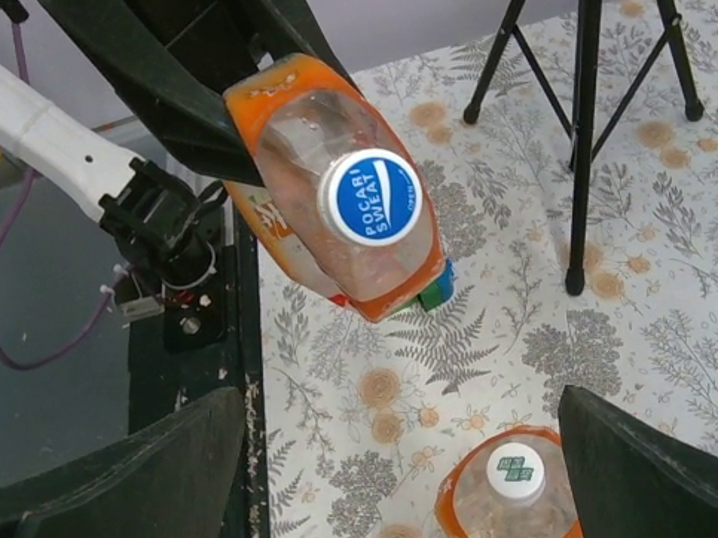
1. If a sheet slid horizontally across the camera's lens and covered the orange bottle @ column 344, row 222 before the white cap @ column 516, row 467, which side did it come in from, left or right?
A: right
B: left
B
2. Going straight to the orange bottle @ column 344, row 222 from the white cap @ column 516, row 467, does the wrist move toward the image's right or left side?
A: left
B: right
A
